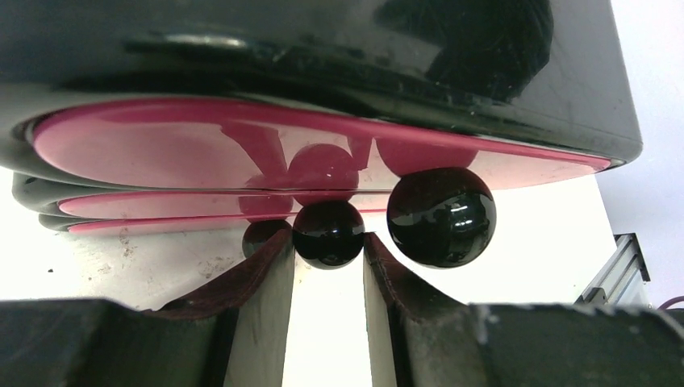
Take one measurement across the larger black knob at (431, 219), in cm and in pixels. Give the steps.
Actual size ≈ 2.9 cm
Endpoints: (387, 226), (495, 210)
Apparent size = √((495 - 387)² + (226 - 210)²) = 109 px
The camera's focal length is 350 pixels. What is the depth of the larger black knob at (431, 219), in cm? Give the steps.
Distance = focal length · actual size / apparent size = 350 · 2.9 / 109 = 9.3 cm
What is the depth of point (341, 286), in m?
0.258
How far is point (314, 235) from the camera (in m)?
0.136
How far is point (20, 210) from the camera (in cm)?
16.2
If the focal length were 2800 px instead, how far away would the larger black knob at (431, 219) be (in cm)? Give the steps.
Distance = focal length · actual size / apparent size = 2800 · 2.9 / 109 = 74.5 cm
